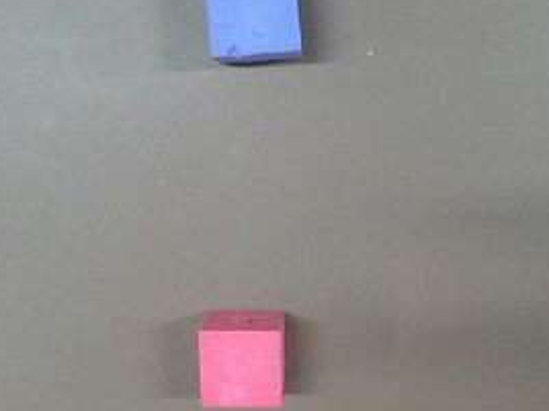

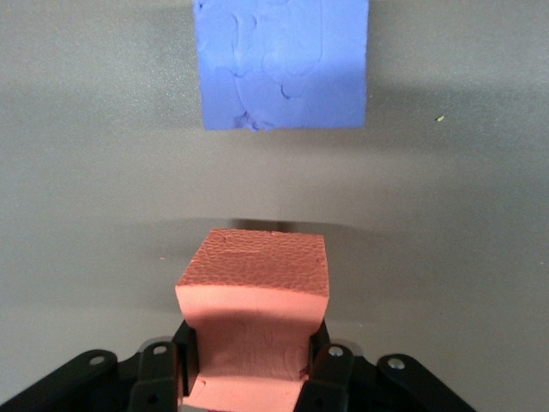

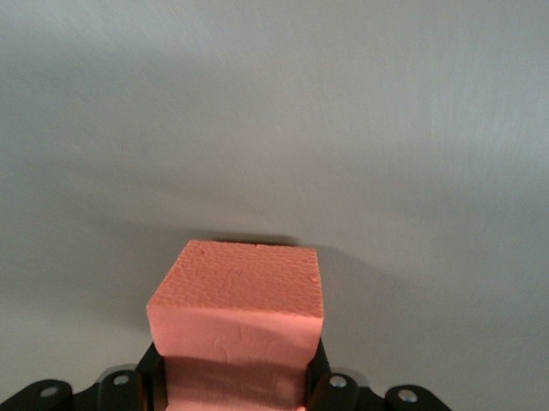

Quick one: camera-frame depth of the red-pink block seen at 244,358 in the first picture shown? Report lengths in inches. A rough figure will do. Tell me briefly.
Close to 22 in.
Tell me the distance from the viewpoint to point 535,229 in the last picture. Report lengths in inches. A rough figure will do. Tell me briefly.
Somewhere near 7 in.
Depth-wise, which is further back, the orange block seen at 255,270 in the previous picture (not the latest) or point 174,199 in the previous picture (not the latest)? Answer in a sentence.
Point 174,199 in the previous picture (not the latest) is further away.
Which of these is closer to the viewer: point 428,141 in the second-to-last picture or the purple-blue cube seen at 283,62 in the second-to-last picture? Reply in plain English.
Closer: the purple-blue cube seen at 283,62 in the second-to-last picture
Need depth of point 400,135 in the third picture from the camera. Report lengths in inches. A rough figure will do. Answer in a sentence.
It's about 7 in away.
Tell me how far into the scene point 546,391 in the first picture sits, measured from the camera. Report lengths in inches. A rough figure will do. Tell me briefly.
24 in.
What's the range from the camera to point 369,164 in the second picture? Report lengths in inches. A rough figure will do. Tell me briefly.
Roughly 7 in.
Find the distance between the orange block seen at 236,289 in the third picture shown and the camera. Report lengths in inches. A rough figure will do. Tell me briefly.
Around 5 in.
